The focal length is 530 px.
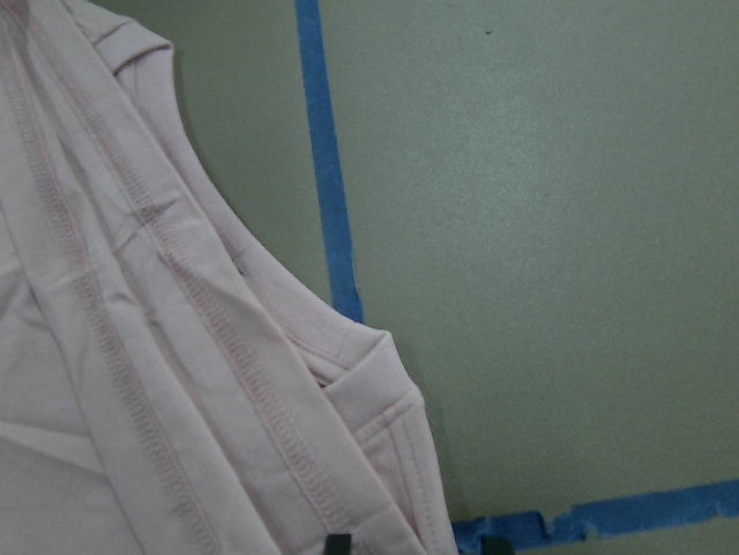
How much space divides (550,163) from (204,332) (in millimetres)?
140

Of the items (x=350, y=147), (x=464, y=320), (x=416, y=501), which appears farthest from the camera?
(x=350, y=147)

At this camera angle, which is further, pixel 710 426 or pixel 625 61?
pixel 625 61

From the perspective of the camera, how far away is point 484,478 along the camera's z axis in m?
0.164

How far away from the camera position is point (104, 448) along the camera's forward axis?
0.169 m

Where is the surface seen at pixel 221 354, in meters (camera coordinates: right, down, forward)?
(-0.050, 0.026, 0.179)

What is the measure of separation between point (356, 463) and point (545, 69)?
168 mm

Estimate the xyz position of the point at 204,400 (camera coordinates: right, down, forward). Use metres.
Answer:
(-0.054, 0.041, 0.174)

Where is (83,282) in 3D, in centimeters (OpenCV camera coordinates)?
(-10.2, 0.2, 18.9)

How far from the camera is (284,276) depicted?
18.8 centimetres

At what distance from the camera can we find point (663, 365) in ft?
0.571

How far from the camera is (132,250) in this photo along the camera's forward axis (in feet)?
0.635

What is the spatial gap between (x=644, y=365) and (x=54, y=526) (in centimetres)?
19.2

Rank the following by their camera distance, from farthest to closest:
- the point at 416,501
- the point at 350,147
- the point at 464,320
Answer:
the point at 350,147, the point at 464,320, the point at 416,501

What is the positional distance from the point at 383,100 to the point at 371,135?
18mm

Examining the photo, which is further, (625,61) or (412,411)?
(625,61)

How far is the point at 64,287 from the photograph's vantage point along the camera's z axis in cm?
18.9

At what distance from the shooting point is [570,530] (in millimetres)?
158

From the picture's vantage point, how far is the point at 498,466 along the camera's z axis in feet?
0.541

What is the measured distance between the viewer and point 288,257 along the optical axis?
192 millimetres

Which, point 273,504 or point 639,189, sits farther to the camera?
point 639,189

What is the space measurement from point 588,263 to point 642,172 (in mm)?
44

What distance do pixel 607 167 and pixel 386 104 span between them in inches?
3.47
